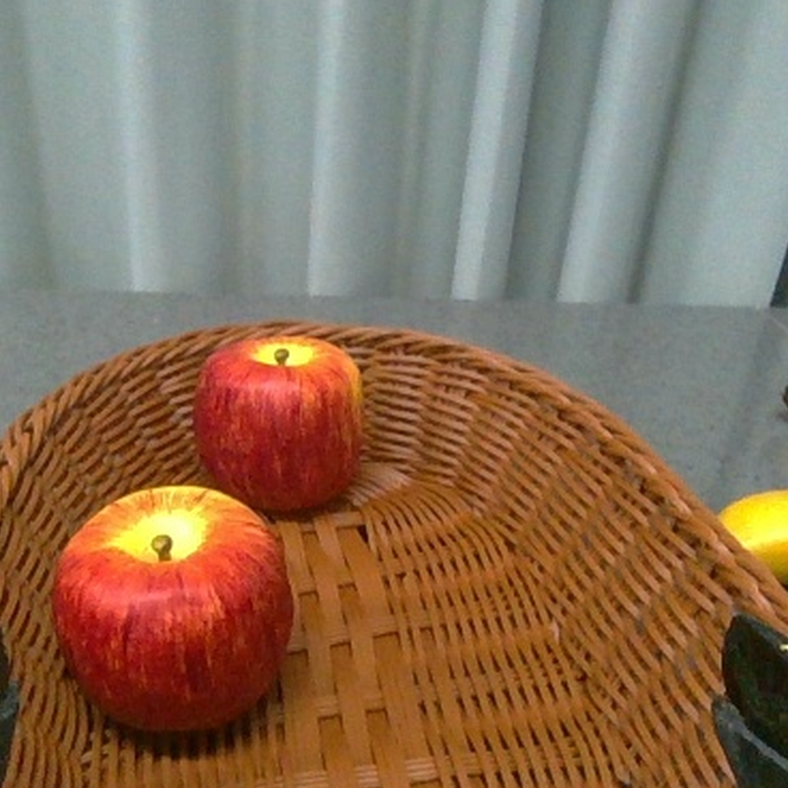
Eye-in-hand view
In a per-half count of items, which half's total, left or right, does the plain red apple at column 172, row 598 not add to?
right
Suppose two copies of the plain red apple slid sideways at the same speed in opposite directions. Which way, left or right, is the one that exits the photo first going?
left
